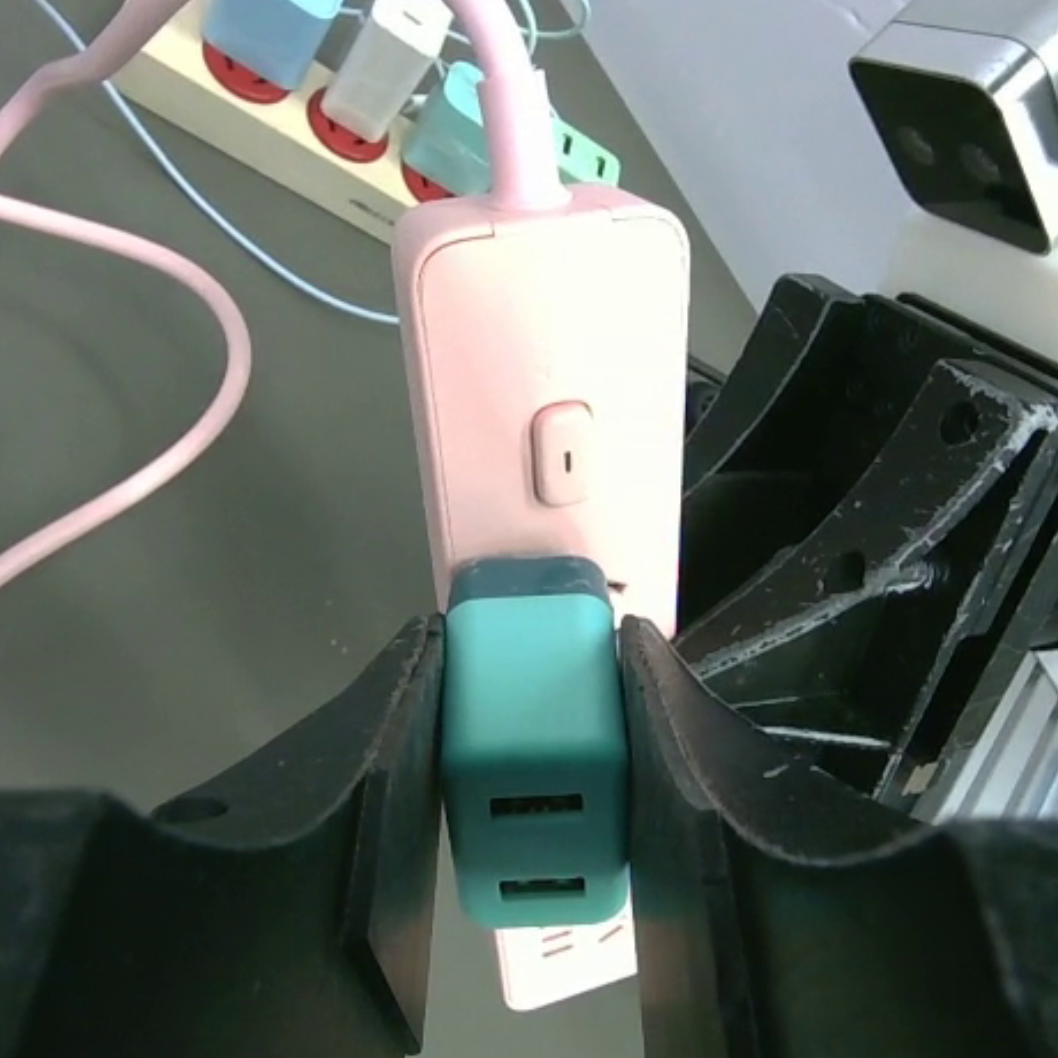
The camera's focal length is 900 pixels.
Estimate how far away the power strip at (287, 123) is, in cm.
38.2
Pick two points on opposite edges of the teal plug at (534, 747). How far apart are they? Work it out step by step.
Physical size ≈ 5.5 cm
Opposite edges: (534, 560), (534, 925)
Size in the image = 925 - 560 = 365 px
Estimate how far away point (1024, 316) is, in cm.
17.4
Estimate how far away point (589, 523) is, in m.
0.157
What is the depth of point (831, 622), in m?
0.182
